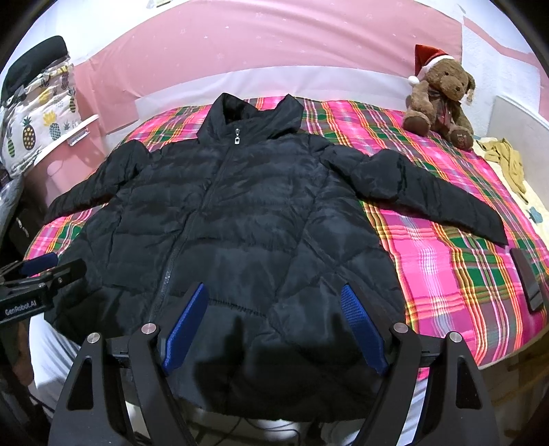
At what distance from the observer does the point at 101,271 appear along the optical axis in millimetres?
221

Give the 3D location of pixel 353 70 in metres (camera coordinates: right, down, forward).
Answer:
(0.353, -0.695, 0.678)

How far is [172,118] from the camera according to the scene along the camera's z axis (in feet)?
2.488

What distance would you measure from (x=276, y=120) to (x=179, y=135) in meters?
0.371

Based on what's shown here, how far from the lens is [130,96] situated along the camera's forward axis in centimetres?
81.8

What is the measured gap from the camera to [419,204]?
0.976 feet

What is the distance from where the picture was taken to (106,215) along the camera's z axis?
295mm

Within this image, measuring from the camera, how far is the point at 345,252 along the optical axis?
8.83 inches

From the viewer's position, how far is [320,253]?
229 millimetres

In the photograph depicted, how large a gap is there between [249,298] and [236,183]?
0.694 feet

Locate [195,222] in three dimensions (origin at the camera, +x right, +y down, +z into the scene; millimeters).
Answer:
(-102, -9, 268)

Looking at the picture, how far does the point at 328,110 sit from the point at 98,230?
0.833 meters

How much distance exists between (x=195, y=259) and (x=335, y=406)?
203 mm

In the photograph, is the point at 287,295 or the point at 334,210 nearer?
the point at 287,295

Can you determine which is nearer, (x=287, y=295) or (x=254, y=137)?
(x=287, y=295)

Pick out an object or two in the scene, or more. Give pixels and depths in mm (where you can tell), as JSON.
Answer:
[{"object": "Santa hat", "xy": [428, 58]}, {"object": "plaid bedspread", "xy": [446, 261], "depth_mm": 231}]

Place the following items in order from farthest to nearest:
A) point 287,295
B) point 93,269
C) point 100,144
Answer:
point 100,144 → point 93,269 → point 287,295

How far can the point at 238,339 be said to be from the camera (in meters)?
0.166
